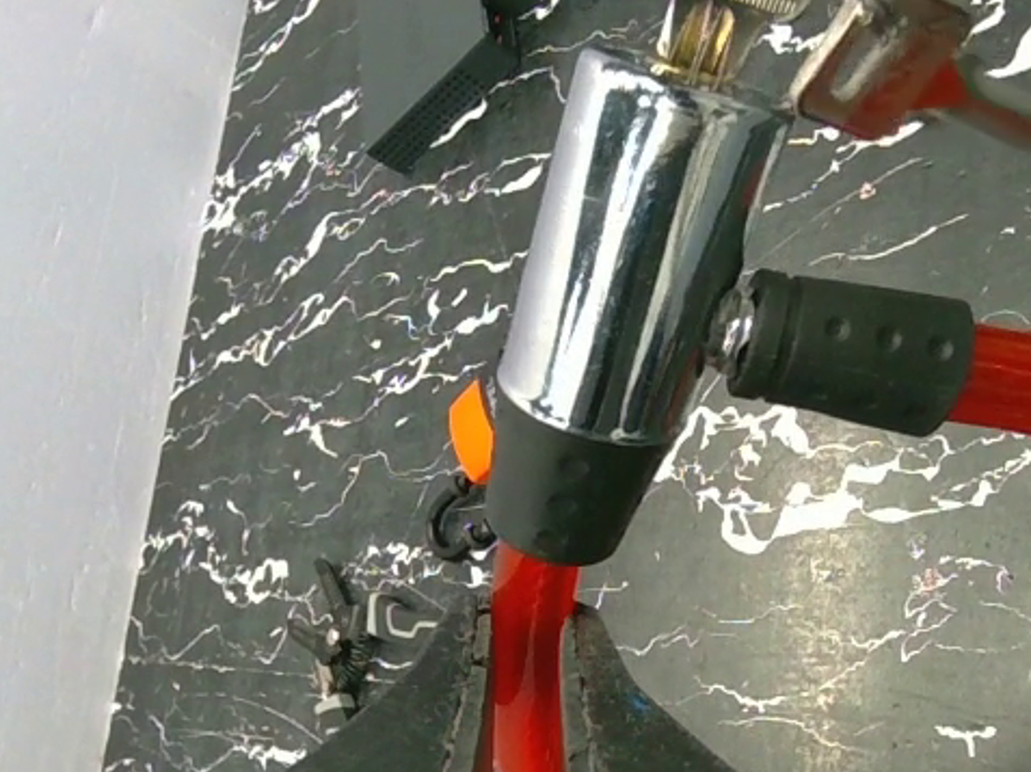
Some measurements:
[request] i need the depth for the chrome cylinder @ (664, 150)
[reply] Around 9.8 centimetres.
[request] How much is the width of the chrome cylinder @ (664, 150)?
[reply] About 2.3 centimetres.
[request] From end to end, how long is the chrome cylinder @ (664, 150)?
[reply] It measures roughly 4.0 centimetres.
